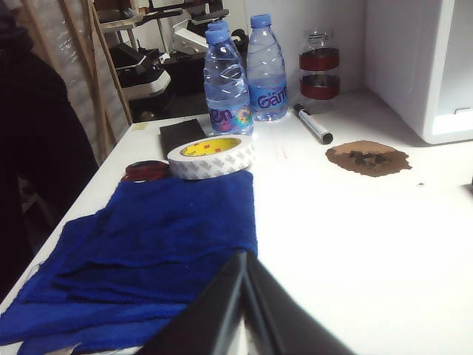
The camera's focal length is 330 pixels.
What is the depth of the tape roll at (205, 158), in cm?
42.3
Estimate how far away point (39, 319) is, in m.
0.289
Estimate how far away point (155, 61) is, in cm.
312.5
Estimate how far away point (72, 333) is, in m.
0.278
